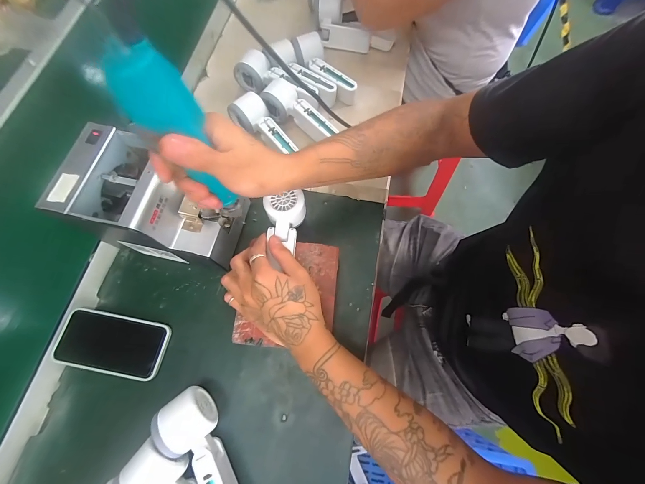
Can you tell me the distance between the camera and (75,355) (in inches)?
14.70

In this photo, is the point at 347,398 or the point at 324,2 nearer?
the point at 347,398

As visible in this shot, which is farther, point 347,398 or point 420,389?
point 420,389

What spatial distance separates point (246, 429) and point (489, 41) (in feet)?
2.657

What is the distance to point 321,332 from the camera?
0.308m

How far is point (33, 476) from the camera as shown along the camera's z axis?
1.111 feet

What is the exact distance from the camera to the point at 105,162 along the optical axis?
1.091ft

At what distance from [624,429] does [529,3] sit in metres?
0.681

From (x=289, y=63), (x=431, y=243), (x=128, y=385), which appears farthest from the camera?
(x=431, y=243)

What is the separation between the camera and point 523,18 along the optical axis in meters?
0.532

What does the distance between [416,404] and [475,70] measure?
2.213 feet

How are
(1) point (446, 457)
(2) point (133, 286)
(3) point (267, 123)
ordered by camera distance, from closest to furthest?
(1) point (446, 457) → (2) point (133, 286) → (3) point (267, 123)

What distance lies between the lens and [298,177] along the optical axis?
31.2 cm

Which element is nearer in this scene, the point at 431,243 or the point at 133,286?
the point at 133,286

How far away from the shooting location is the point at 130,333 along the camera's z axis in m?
0.384

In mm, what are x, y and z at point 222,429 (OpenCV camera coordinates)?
(-129, 242, 351)

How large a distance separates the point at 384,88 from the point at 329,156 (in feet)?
1.052

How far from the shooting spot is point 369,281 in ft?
1.362

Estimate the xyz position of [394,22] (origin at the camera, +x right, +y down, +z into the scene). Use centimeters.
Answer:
(13.5, -41.3, 51.2)

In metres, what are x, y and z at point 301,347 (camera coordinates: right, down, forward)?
(-0.024, 0.120, 0.310)

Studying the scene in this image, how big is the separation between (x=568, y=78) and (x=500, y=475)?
37.9 cm

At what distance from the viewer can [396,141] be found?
13.49 inches

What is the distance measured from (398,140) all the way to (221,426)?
1.419ft
